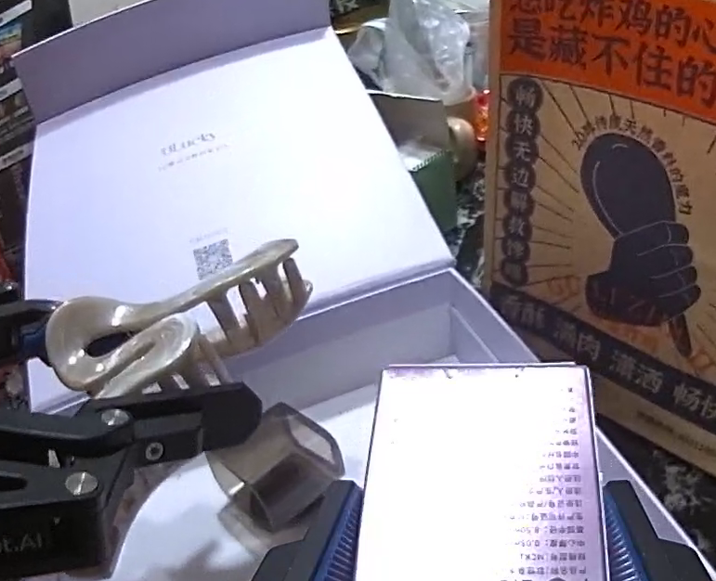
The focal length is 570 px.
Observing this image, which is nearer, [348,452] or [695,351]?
[695,351]

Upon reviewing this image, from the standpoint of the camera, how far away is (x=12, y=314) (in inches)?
6.56

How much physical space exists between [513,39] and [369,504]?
17.3 centimetres

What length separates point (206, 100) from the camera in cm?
34.2

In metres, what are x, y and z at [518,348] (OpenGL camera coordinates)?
(0.065, -0.023, -0.223)

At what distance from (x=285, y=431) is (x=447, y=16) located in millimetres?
342

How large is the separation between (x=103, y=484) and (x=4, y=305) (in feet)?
0.328

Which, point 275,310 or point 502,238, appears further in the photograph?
point 502,238

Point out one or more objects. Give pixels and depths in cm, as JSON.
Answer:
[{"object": "brown paper bag", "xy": [696, 154], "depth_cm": 16.2}, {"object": "purple carton", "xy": [480, 544], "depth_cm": 9.9}]

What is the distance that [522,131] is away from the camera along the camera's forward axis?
0.217m

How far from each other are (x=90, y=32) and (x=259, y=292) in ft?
0.870

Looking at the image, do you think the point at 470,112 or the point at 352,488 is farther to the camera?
the point at 470,112

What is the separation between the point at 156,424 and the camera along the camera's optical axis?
0.446 feet

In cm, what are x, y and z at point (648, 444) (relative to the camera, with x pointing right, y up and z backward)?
(13.3, -7.1, -23.2)

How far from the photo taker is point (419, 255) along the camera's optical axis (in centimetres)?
27.5

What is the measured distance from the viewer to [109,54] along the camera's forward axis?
0.341 m

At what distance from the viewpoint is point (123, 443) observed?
0.403 feet

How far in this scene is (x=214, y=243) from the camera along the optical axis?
284mm
